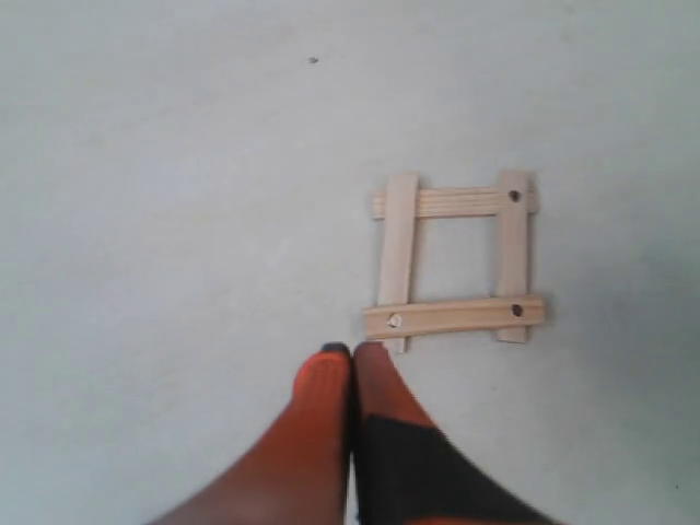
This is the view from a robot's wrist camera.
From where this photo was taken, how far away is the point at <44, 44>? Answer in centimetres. approximately 34.3 cm
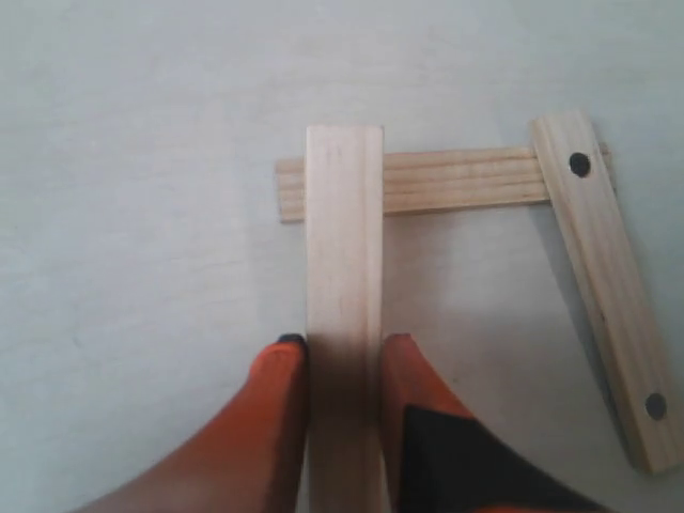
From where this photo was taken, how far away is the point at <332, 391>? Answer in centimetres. approximately 9.0 cm
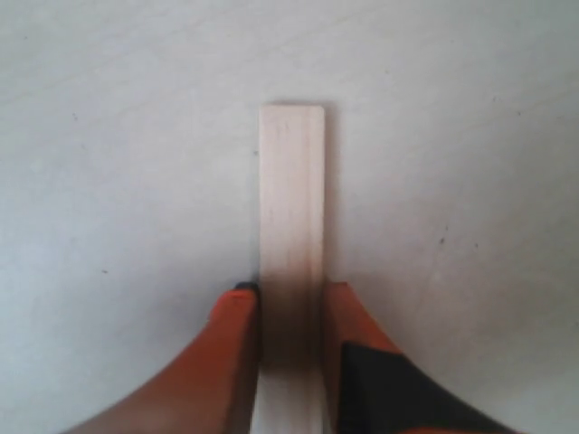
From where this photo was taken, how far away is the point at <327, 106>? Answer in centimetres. approximately 12.6 cm
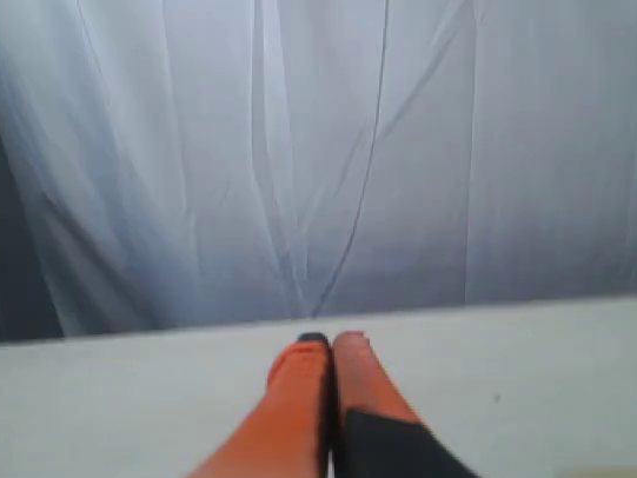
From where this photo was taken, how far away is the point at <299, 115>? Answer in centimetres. approximately 78.8 cm
